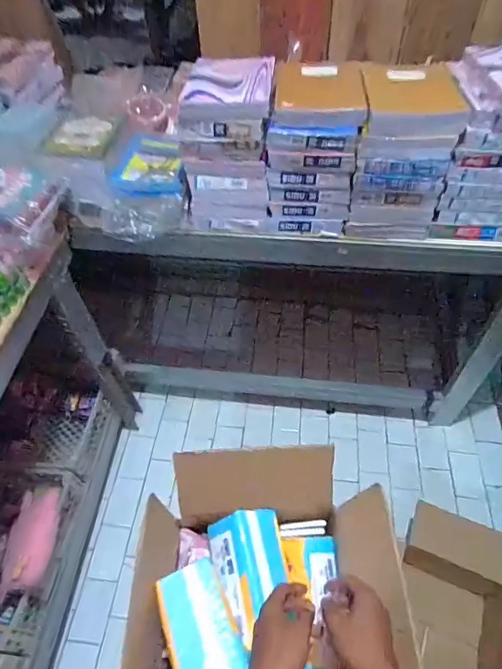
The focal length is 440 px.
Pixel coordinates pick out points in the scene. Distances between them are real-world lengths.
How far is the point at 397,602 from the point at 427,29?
160.1 centimetres

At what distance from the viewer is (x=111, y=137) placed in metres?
0.920

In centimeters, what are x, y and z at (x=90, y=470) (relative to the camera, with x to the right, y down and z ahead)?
(-45.9, 38.9, 125.3)

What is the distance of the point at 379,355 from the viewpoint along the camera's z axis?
1.675 m

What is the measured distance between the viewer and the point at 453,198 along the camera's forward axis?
2.751ft

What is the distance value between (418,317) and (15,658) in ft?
5.021

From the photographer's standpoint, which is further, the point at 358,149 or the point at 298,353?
the point at 298,353

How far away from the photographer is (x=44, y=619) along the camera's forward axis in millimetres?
1052

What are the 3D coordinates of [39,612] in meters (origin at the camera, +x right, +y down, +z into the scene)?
(-0.502, 0.658, 1.041)

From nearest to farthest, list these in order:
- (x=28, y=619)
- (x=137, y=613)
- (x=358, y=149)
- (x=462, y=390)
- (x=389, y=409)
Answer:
(x=137, y=613) → (x=358, y=149) → (x=28, y=619) → (x=462, y=390) → (x=389, y=409)

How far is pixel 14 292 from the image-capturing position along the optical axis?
818 millimetres

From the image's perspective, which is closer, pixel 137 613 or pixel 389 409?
pixel 137 613

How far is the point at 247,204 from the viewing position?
2.981 ft

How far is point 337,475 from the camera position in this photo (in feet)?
4.678

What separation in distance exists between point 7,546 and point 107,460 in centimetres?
38.0

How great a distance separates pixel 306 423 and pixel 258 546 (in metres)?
0.878

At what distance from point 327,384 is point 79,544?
3.120ft

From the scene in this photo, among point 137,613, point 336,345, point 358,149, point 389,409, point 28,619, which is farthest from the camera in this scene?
point 336,345

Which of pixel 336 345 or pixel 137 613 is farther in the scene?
pixel 336 345

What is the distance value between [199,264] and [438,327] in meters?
0.942

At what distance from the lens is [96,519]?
132.6 cm

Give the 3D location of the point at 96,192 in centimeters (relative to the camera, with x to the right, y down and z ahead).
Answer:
(-32.1, -29.5, 91.1)

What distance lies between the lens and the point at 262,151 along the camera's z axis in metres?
0.822
